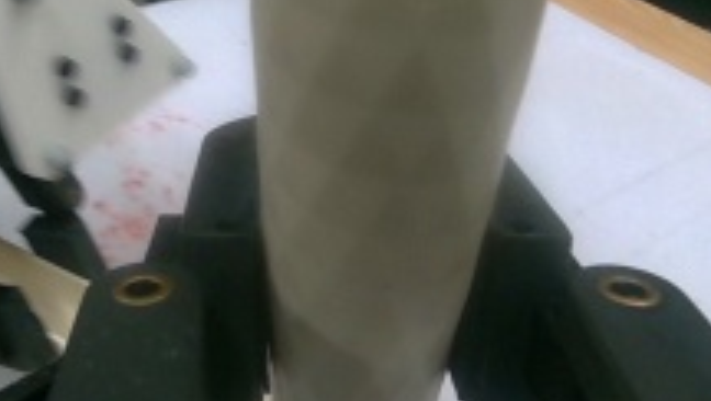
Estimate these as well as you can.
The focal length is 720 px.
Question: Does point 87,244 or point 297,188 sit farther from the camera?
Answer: Point 87,244.

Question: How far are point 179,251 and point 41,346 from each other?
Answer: About 169 millimeters.

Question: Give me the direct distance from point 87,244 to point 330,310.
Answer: About 191 millimeters.

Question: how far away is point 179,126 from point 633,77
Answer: About 260 millimeters.

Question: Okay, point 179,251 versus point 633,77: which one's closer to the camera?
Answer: Point 179,251.

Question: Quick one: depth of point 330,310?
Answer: About 74 millimeters.

